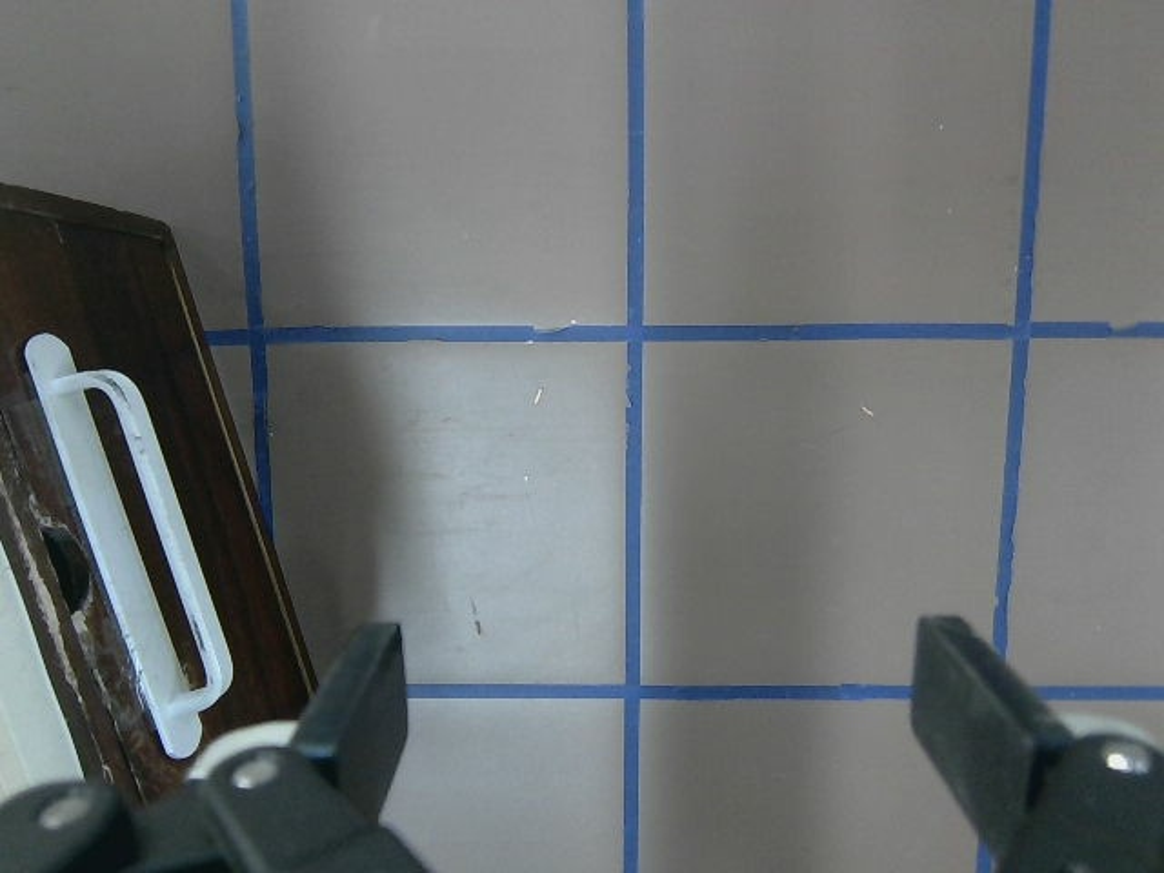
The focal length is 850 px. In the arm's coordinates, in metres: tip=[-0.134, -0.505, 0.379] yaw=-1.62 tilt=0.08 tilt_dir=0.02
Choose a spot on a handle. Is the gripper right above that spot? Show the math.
Handle: pixel (175, 704)
Going straight down, the gripper lands at: (632, 421)
Error right in the image ≈ -0.214 m
Error up in the image ≈ -0.111 m
Image right, in the arm's axes = (cos(yaw), sin(yaw)) = (cos(-1.62), sin(-1.62)) = (-0.049, -0.999)
Image up, in the arm's axes = (-sin(yaw), cos(yaw)) = (0.999, -0.049)
Move = error right × image right + error up × image up = -0.214 × (-0.049, -0.999) + (-0.111) × (0.999, -0.049) = (-0.100, 0.219) m
Target = tip + move = (-0.134, -0.505) + (-0.100, 0.219) = (-0.234, -0.286) m
Distance to move = √((-0.100)² + 0.219²) = 0.241 m
Lined up (within 0.02 m)? 0.241 ≥ 0.02, so no
